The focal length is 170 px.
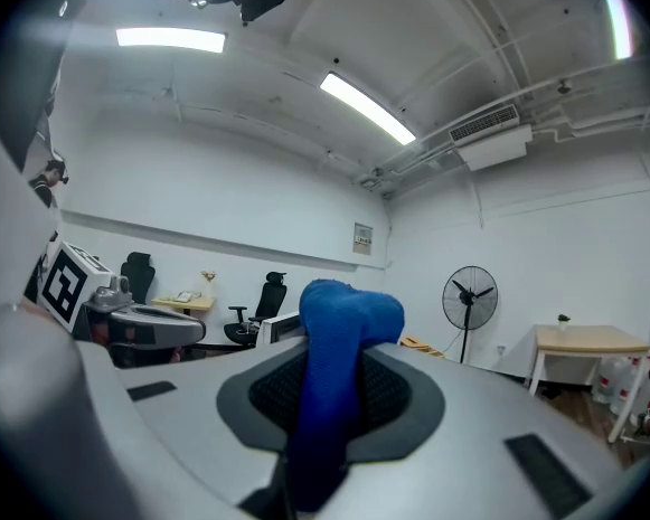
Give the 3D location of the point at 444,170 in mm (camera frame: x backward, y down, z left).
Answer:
(-2229, -1484, -1982)

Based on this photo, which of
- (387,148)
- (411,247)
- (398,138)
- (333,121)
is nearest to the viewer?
(398,138)

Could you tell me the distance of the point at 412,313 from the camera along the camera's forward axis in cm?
257.9

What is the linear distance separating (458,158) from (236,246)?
11.650 ft

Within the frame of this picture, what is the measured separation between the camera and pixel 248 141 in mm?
2113

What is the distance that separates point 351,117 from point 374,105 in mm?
764

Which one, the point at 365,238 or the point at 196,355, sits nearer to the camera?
the point at 196,355

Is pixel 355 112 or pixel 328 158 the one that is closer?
pixel 355 112

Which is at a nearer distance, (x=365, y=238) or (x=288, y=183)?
(x=288, y=183)

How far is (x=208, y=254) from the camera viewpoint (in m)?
1.970

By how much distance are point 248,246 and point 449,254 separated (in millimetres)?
2930

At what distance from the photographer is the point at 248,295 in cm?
221.8

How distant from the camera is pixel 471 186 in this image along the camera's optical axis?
1928mm

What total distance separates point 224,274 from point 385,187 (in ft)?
10.564

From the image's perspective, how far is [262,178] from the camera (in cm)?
222.0

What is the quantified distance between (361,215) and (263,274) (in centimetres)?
202.7

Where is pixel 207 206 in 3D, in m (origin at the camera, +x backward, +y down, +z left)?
(-1.884, -0.679, 1.518)

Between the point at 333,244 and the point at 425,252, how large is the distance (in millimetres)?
1552

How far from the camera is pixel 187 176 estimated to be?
1.736 m

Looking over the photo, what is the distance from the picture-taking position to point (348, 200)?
2.934 metres

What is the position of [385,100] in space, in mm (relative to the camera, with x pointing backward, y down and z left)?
(-1558, -2020, -745)

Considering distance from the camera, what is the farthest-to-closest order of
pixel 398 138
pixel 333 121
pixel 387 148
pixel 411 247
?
pixel 411 247 → pixel 387 148 → pixel 333 121 → pixel 398 138

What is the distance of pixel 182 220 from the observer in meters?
1.739
